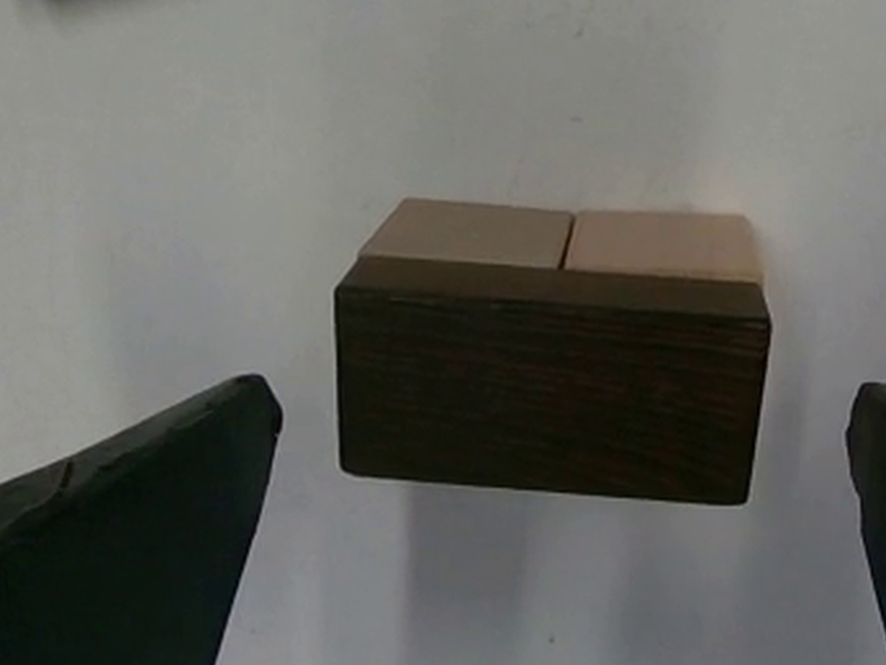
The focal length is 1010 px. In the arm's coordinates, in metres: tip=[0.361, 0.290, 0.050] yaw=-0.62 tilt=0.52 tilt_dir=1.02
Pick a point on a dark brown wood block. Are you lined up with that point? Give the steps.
Dark brown wood block: pixel (581, 383)
Spot straight below the gripper: (557, 401)
Offset right in the image ≈ 0.004 m
Offset up in the image ≈ 0.007 m
Image right, in the arm's axes = (cos(yaw), sin(yaw)) = (cos(-0.62), sin(-0.62)) = (0.814, -0.581)
Image up, in the arm's axes = (-sin(yaw), cos(yaw)) = (0.581, 0.814)
Move = offset right × image right + offset up × image up = 0.004 × (0.814, -0.581) + 0.007 × (0.581, 0.814) = (0.007, 0.003) m
Target = tip + move = (0.361, 0.290) + (0.007, 0.003) = (0.368, 0.293) m
Length of the move = √(0.007² + 0.003²) = 0.008 m
Lined up (within 0.02 m)? 0.008 < 0.02, so yes
